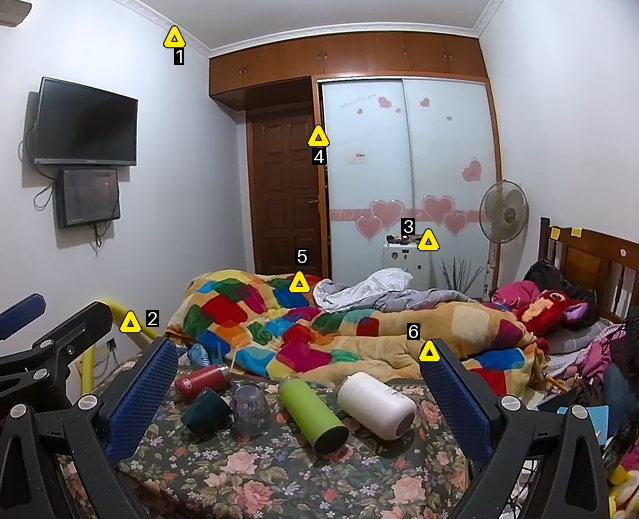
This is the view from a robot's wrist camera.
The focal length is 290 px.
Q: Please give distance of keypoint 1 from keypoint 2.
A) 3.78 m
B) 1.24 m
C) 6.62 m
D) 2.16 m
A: D
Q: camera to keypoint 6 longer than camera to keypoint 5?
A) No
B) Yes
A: A
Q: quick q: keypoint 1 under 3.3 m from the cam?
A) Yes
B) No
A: A
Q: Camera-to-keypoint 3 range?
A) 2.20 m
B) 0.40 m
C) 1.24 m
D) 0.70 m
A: A
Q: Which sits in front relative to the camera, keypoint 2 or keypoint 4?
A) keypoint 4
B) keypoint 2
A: B
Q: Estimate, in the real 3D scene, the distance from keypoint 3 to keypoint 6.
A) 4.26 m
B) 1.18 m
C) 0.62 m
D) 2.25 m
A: D
